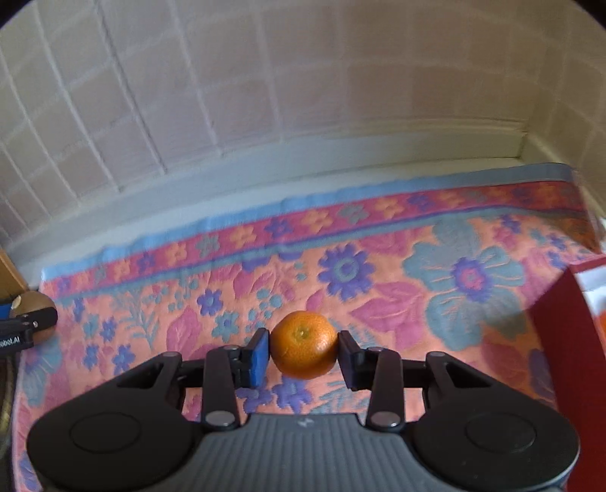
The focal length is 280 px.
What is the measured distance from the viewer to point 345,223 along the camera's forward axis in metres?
0.27

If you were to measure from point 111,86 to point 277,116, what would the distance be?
7.58 inches

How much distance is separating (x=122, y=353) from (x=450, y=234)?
33.6cm

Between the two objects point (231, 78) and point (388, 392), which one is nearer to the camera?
point (388, 392)

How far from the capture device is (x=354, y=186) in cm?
30.8

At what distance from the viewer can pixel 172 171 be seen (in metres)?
0.30

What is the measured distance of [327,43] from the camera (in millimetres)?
214

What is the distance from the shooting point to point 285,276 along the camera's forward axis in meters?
0.25

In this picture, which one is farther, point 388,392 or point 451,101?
point 451,101

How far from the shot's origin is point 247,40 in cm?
20.2

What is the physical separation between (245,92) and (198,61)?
0.06 m

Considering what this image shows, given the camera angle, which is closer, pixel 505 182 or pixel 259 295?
pixel 259 295

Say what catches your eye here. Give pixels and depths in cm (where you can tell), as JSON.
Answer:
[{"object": "cloth", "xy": [379, 265], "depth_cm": 24.1}, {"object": "red box", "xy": [561, 341]}, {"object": "tangerine", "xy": [304, 344], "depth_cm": 12.1}]

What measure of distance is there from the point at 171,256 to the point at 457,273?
0.28 meters

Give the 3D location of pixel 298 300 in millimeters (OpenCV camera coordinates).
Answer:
(-5, 27, 230)

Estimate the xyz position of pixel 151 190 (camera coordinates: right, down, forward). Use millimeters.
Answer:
(-190, -97, 307)

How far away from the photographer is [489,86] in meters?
0.25

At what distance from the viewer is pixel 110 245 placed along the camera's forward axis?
311 mm
